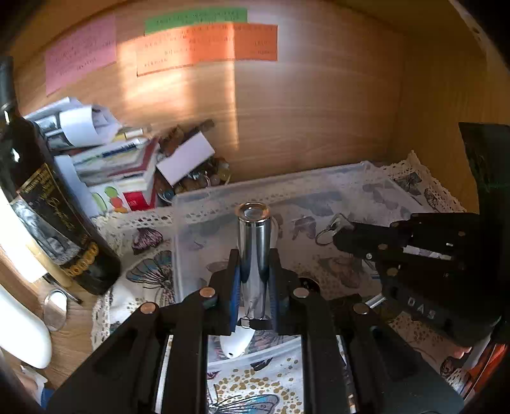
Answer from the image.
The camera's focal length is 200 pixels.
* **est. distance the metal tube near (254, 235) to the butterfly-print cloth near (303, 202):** 20 cm
